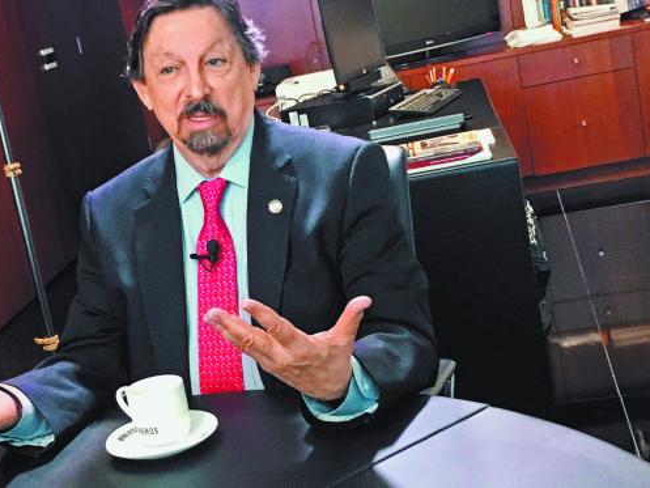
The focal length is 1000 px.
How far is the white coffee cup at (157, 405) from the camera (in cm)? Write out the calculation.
Edges: (116, 402), (188, 402)
True span ≈ 9.7 cm
Apparent span = 188 − 116 = 72 px
Distance from the camera = focal length × true span ÷ apparent span = 1000 × 9.7 ÷ 72 = 134.7 cm
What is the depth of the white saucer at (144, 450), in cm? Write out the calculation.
Edges: (105, 448), (218, 426)
True span ≈ 15.8 cm
Apparent span = √((218 − 105)² + (448 − 426)²) = 115 px
Distance from the camera = focal length × true span ÷ apparent span = 1000 × 15.8 ÷ 115 = 137.4 cm
